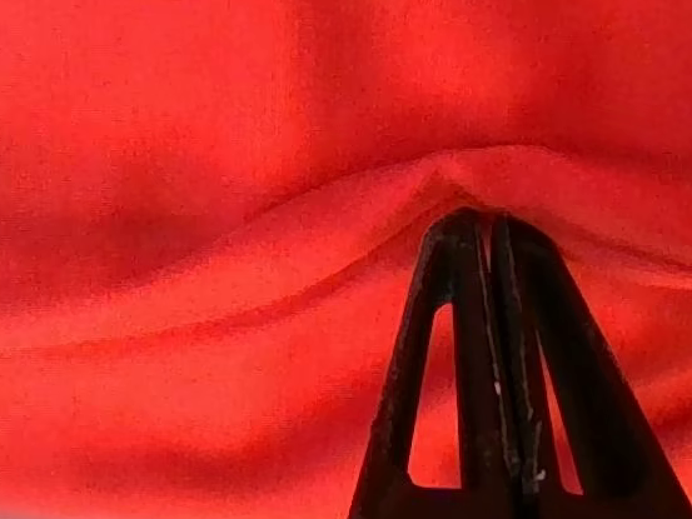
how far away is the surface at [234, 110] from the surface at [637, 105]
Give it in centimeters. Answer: 9.6 centimeters
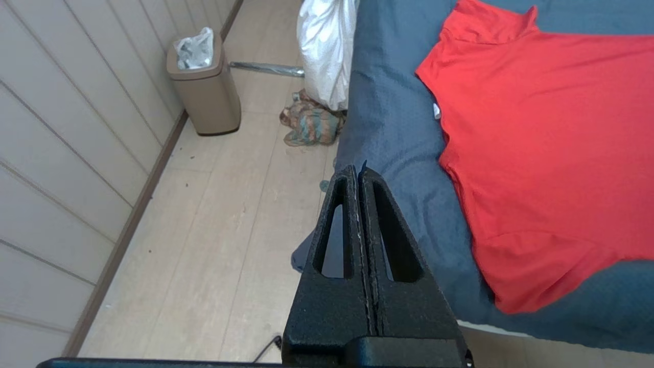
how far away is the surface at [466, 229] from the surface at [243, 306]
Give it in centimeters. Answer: 84.3 centimeters
